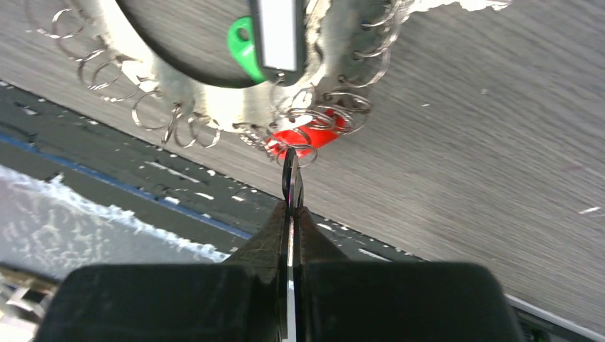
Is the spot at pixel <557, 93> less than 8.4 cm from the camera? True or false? False
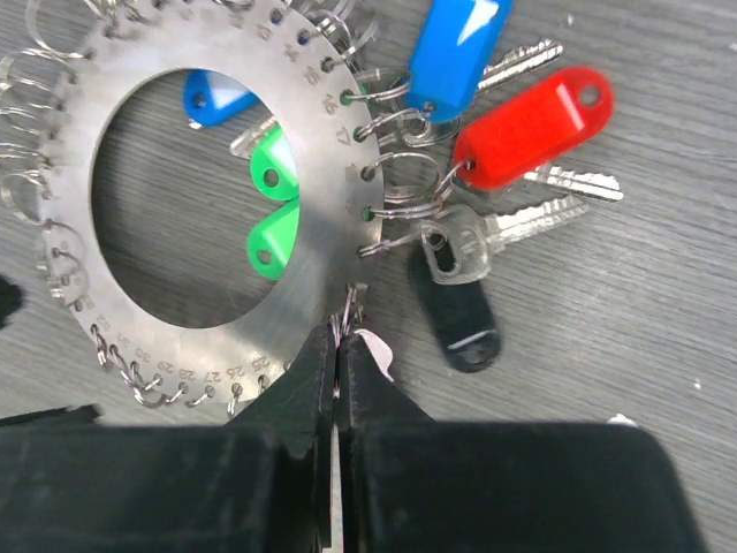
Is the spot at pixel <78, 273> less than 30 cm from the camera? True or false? True
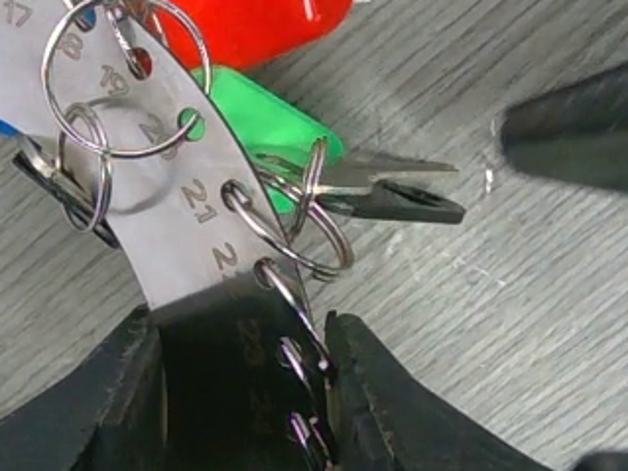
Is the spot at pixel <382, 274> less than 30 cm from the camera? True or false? True
